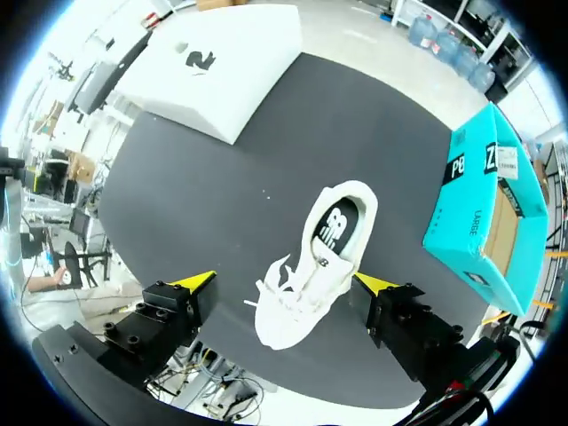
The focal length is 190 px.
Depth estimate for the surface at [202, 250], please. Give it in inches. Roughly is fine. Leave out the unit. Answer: 13
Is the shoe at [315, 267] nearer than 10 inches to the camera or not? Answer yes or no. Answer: yes
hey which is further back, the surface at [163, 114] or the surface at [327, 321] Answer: surface at [163, 114]
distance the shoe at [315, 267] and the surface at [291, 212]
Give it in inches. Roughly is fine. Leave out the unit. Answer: 5
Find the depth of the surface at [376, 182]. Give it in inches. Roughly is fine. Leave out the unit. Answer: 12
